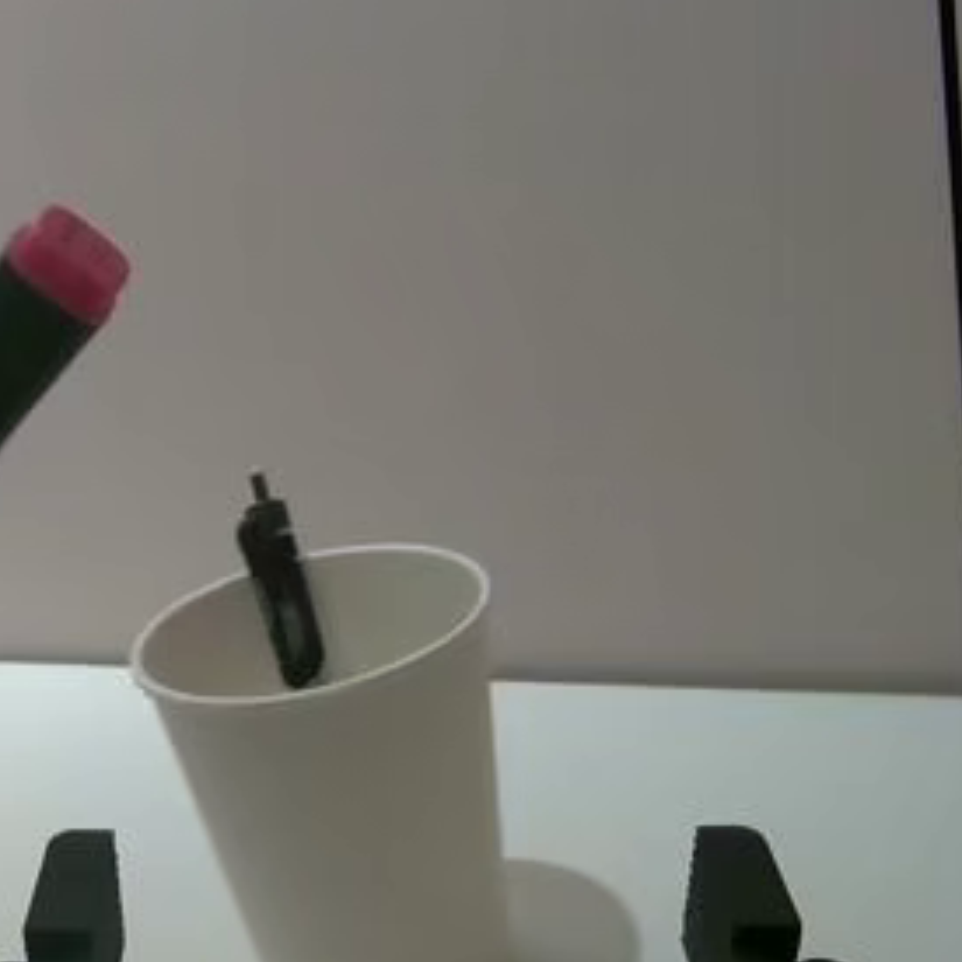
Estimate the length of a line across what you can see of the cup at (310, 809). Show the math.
True span ≈ 7.1 cm
Edge pixels: (199, 816), (496, 799)
Apparent span = √((496 - 199)² + (816 - 799)²) = 297 px
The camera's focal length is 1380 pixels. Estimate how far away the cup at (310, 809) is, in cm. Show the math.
Depth = focal length · true span / apparent span = 1380 · 7.1 / 297 = 33.0 cm
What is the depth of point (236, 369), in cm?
53.6
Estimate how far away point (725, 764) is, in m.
0.44
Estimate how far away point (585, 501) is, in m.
0.49
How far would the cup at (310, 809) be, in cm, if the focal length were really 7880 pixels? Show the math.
Depth = focal length · true span / apparent span = 7880 · 7.1 / 297 = 188.4 cm
